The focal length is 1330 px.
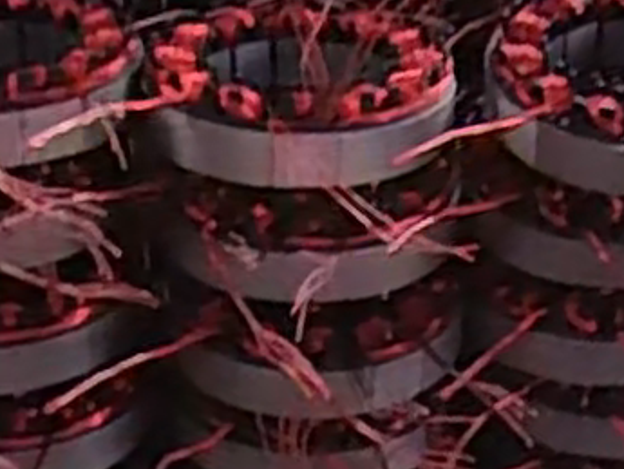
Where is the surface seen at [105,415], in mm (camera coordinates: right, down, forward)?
(-61, 54, 395)

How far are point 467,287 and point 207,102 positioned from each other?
9.9 centimetres

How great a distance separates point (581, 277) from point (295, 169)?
0.312 feet

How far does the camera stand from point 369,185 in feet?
1.184

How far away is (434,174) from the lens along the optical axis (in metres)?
0.383

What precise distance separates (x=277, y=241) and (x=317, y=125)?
3.5cm

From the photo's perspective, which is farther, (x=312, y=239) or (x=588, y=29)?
(x=588, y=29)

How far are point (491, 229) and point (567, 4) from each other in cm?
7.4

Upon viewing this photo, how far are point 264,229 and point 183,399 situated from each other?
7.1cm

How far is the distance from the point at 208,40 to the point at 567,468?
0.583 ft

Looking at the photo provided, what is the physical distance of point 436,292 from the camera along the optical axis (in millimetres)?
386

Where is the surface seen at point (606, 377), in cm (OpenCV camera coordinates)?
(8.7, 4.2, 38.8)

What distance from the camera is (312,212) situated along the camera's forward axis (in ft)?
1.172

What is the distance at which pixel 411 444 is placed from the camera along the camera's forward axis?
389 millimetres

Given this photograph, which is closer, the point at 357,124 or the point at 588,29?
the point at 357,124

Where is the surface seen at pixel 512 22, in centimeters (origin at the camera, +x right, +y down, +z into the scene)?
(6.0, -6.3, 39.4)

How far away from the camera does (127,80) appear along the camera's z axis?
0.370m

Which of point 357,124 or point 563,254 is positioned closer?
point 357,124

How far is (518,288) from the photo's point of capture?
387 mm

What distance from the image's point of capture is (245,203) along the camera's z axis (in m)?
0.363

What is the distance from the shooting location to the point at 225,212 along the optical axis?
1.192 ft
